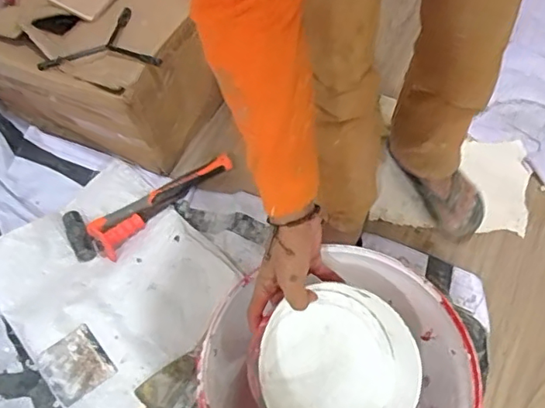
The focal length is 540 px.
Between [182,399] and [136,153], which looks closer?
[182,399]

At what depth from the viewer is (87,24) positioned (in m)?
1.139

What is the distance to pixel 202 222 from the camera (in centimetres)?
107.5

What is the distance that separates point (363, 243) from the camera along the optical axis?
3.419ft

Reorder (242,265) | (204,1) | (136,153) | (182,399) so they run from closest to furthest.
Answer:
(204,1), (182,399), (242,265), (136,153)

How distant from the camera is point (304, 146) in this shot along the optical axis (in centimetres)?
51.7

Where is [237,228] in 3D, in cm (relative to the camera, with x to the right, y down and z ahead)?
(-6.9, 4.9, 105.3)

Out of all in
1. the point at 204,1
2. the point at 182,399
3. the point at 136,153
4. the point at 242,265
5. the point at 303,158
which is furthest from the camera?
the point at 136,153

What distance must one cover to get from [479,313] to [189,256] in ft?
1.787

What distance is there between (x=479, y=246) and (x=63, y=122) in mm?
881

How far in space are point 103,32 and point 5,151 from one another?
0.326 meters

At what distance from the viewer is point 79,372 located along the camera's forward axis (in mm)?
904

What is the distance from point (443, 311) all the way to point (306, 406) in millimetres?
196

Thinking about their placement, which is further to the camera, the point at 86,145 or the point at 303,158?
the point at 86,145

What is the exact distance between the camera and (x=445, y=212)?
1.028 meters

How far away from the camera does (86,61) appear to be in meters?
1.003

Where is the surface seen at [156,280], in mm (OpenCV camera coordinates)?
(-220, 146, 1008)

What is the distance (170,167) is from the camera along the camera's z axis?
1.155 metres

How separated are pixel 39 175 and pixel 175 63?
373mm

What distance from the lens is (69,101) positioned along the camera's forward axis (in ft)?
3.263

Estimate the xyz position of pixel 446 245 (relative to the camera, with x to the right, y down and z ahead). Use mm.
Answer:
(341, 83, 1061)

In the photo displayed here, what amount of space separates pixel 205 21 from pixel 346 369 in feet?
1.334
